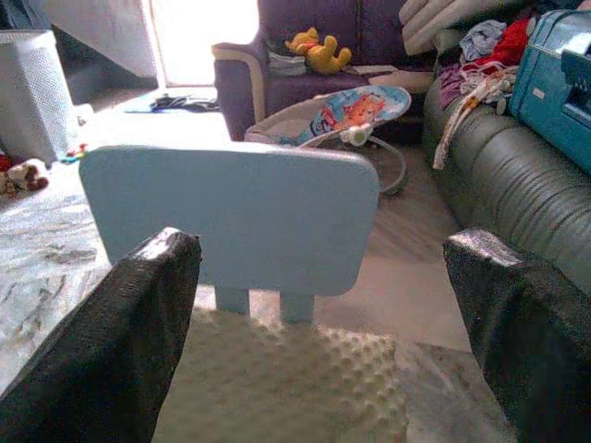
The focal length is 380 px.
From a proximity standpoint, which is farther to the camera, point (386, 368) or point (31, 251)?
point (31, 251)

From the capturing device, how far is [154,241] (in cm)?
8.5

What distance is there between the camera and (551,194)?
0.758 metres

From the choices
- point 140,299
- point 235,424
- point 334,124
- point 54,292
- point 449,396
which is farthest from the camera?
point 334,124

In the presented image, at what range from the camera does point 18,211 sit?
1.398 meters

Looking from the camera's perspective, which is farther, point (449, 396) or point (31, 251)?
point (31, 251)

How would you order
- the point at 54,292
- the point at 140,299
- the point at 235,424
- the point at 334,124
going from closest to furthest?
1. the point at 140,299
2. the point at 235,424
3. the point at 54,292
4. the point at 334,124

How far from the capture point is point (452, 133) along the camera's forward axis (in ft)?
3.856

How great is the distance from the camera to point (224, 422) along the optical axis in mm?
393

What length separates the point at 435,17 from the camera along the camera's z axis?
1.500m

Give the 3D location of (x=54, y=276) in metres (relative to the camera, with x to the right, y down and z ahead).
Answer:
(-0.721, 0.174, 1.119)

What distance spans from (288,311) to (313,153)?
8.36 inches

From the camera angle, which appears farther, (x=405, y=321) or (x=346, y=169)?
(x=405, y=321)

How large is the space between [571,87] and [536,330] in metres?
0.948

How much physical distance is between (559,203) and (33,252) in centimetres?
144.4

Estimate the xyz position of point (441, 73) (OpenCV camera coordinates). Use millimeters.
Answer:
(529, -529, 1381)

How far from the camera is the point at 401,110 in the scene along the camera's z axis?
134.4cm

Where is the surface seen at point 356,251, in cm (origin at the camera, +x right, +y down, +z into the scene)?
(7.1, 4.0, 45.3)

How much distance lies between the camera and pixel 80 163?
0.449 m

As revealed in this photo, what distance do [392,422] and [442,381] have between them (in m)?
0.540

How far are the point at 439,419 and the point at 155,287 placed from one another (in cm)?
90.2

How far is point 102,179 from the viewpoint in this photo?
0.452 m

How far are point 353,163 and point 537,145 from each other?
0.682 m
